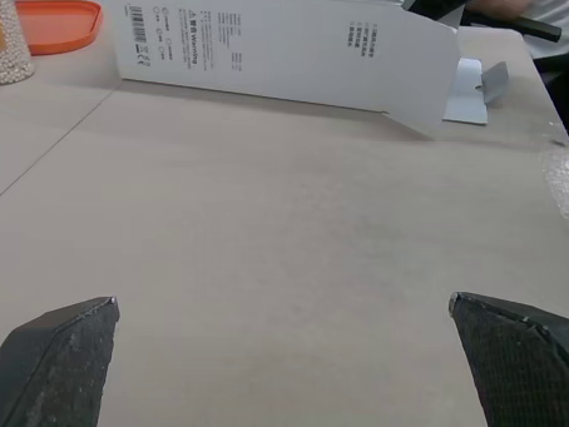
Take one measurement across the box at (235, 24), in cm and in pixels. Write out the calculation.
Physical size ≈ 28.6 cm
Opposite edges: (107, 1), (456, 64)
Size in the image = sqrt((456 - 107)^2 + (64 - 1)^2) = 355 px
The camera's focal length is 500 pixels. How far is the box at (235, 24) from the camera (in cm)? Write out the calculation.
Distance = focal length * physical size / size in the image = 500 * 28.6 / 355 = 40.3 cm
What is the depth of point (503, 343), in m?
0.083
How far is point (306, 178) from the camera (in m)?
0.338
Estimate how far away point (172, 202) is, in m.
0.312
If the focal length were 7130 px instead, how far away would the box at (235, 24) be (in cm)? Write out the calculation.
Distance = focal length * physical size / size in the image = 7130 * 28.6 / 355 = 574.4 cm
